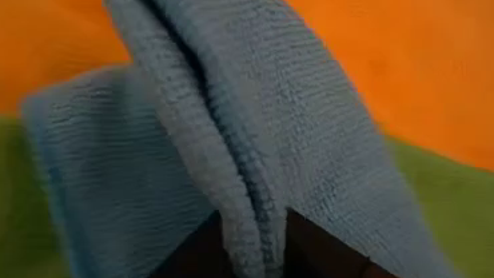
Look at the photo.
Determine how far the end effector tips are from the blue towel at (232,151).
2.9 cm
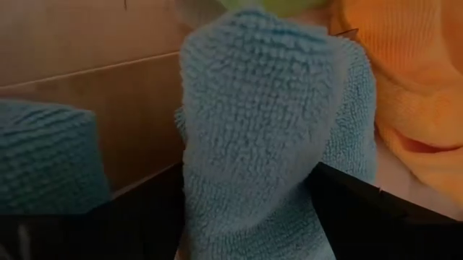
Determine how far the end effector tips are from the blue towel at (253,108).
4.8 cm
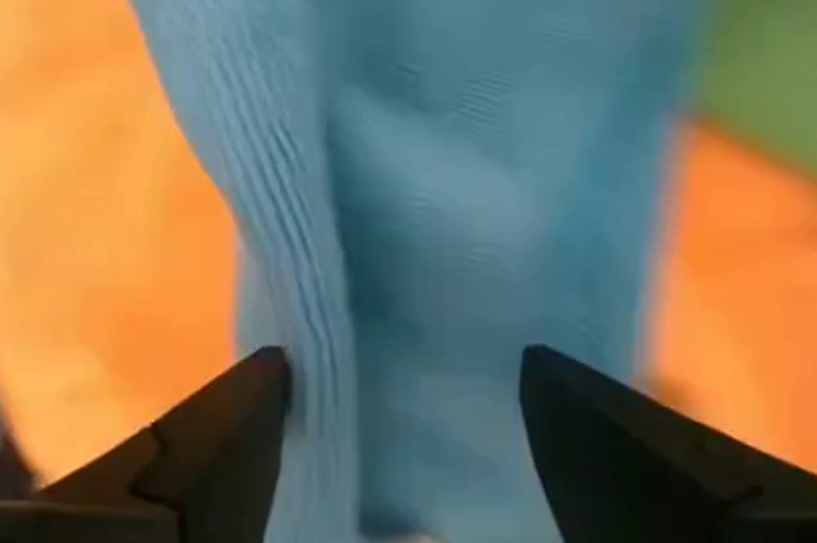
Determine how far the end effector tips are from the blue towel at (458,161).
5.5 cm
